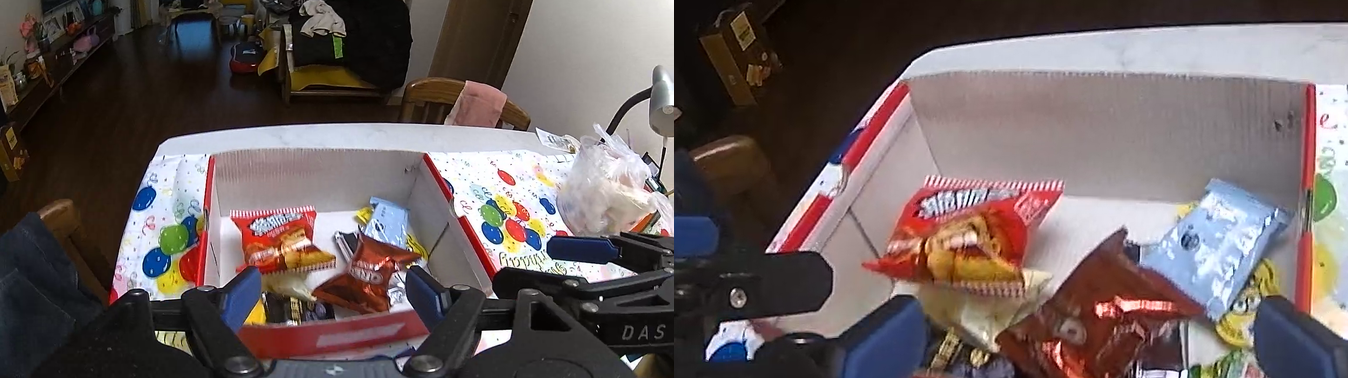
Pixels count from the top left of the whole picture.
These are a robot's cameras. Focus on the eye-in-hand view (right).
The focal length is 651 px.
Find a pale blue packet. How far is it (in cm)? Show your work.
Location: (1215, 241)
Opposite edges: (1185, 214), (1252, 273)
Apparent size = sqrt((1252 - 1185)^2 + (273 - 214)^2) = 89 px
Actual size: about 5.5 cm
Distance from the camera = focal length * actual size / apparent size = 651 * 5.5 / 89 = 40.2 cm
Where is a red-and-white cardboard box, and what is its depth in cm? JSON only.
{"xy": [1106, 107], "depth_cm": 41.7}
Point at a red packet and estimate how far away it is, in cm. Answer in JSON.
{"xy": [968, 237], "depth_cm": 34.8}
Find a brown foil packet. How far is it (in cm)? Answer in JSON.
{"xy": [1098, 320], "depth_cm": 31.1}
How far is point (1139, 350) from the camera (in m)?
0.32
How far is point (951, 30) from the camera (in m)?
2.28
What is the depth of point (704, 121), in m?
2.10
